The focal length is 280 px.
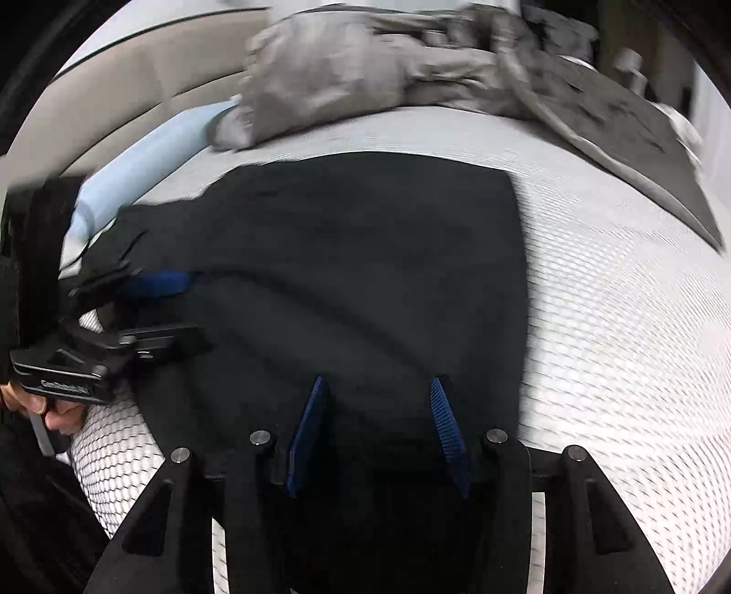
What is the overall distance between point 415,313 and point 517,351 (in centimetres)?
5.6

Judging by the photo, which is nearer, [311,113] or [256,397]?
[256,397]

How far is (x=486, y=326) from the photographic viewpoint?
0.135 metres

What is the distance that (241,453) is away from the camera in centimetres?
6.6

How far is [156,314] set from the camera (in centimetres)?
16.1

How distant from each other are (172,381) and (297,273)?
10.3 cm

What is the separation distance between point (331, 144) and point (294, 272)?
1.268 ft

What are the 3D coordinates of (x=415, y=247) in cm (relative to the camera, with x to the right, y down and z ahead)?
(2.4, -4.2, 16.8)

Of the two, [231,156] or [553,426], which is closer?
[553,426]

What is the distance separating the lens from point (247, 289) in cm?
16.2

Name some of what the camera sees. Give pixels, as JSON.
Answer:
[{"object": "pale blue pillow", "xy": [150, 151]}]

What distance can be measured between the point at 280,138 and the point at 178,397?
0.588 meters

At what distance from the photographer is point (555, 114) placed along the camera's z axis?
0.328 meters

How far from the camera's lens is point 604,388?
0.125 metres

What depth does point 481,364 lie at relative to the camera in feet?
0.408

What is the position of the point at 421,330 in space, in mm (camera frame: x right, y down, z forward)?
(23, 8, 140)

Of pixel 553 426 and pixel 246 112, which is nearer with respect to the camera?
pixel 553 426

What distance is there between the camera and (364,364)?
13.2 centimetres
